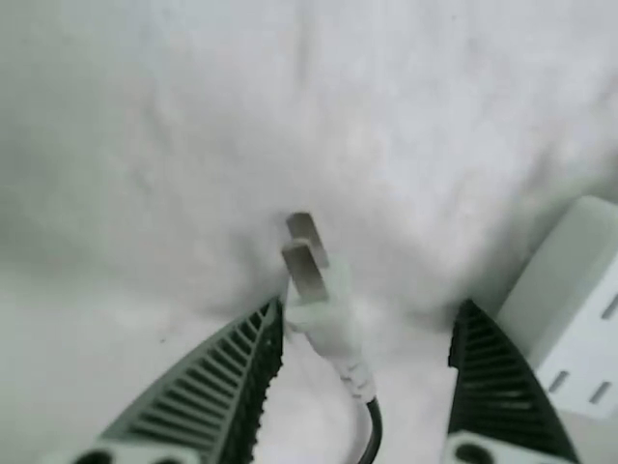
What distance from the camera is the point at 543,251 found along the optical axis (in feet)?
0.375

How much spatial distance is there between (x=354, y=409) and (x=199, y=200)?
8.5 cm

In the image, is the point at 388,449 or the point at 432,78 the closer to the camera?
the point at 432,78

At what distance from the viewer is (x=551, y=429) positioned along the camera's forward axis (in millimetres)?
81

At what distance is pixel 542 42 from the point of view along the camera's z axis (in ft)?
0.298

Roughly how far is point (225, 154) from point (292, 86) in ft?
0.073

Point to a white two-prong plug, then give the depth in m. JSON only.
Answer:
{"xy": [320, 308], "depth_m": 0.106}

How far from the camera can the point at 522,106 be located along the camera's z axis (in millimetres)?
97

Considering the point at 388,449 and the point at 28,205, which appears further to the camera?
the point at 388,449

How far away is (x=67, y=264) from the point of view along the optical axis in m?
0.117

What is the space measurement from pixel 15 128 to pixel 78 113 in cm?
1.6

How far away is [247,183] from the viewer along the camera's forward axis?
0.106 m

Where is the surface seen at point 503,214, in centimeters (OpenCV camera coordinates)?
(4.8, -0.5, 10.9)

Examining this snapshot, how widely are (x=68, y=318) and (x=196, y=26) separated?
88 mm

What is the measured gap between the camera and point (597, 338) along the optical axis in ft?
0.351

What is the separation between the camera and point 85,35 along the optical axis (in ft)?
0.299

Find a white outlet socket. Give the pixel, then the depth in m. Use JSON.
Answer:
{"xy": [570, 319], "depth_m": 0.105}

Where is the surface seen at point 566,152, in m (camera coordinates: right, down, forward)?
(0.059, -0.019, 0.101)
